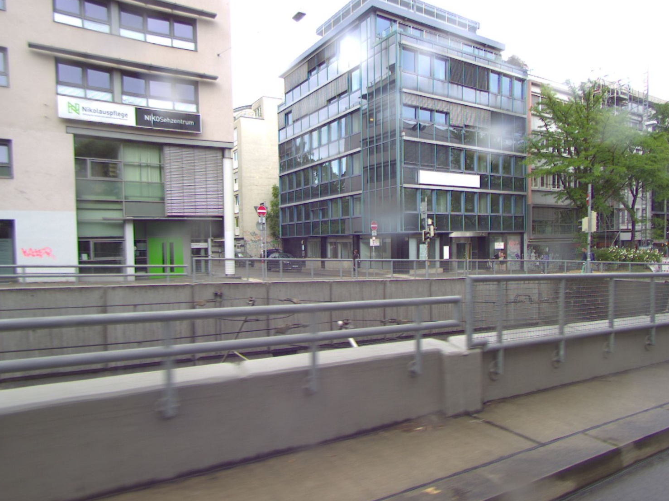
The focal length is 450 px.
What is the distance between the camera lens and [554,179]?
4223 cm

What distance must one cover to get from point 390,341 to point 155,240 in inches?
578

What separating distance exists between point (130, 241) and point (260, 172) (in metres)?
36.8

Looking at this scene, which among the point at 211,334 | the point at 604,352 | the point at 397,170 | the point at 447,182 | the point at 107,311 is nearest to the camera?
the point at 604,352

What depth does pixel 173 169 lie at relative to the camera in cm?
2210

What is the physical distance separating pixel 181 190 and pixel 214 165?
2229 millimetres

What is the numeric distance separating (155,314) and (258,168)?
48.1 metres

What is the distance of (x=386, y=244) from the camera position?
37.3m

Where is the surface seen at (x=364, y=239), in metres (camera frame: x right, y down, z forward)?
(2.35, -0.85, 35.86)

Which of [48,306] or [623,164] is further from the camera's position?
[623,164]

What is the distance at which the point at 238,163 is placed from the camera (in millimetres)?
55413

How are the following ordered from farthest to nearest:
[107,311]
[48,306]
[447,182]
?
[447,182], [107,311], [48,306]

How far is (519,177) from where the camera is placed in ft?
126

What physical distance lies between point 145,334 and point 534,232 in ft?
122

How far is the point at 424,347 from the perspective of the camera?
49.1 feet

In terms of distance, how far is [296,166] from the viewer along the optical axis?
42.1 m

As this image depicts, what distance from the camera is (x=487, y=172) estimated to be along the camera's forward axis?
118ft

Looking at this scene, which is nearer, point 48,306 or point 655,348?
point 655,348

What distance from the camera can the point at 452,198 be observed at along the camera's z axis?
41.8 m

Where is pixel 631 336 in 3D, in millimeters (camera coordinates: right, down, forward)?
(3694, 1040, 5816)

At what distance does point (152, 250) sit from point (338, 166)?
18.0 meters

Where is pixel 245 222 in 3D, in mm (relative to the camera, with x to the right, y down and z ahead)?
(-11295, -3454, 55537)
